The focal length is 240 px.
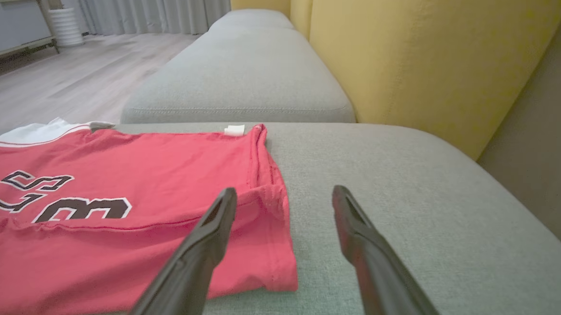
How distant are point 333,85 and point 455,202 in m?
0.451

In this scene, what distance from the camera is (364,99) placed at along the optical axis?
0.571m

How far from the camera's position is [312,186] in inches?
9.85

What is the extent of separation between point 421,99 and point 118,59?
8.225 ft

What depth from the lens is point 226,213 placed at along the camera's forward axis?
0.091m

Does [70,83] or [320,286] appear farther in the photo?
[70,83]

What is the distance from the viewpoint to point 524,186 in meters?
0.486

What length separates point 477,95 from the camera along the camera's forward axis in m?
0.472

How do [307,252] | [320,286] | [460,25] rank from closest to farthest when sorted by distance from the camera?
1. [320,286]
2. [307,252]
3. [460,25]

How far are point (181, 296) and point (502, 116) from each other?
2.265 feet

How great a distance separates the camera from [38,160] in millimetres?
256

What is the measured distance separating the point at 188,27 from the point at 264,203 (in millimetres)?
3692

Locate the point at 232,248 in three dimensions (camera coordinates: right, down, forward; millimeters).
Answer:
(-37, 70, 177)

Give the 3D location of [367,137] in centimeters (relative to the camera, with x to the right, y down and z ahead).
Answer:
(13.2, -3.1, 36.4)

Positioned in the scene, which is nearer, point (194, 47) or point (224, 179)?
point (224, 179)

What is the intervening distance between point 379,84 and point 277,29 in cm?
92.6

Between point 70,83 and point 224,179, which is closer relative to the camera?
point 224,179

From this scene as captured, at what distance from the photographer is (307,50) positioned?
927mm

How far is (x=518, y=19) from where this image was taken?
0.396 m

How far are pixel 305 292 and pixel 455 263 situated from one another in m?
0.131

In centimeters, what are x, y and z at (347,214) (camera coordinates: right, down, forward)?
(2.6, 2.2, 8.9)

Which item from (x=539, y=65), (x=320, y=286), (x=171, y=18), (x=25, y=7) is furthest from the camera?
(x=171, y=18)

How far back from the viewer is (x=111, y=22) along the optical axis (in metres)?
3.112
